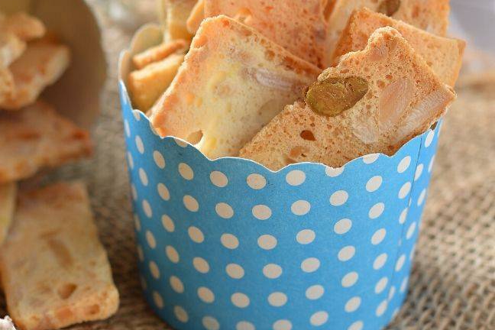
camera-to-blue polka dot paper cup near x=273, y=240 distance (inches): 11.7
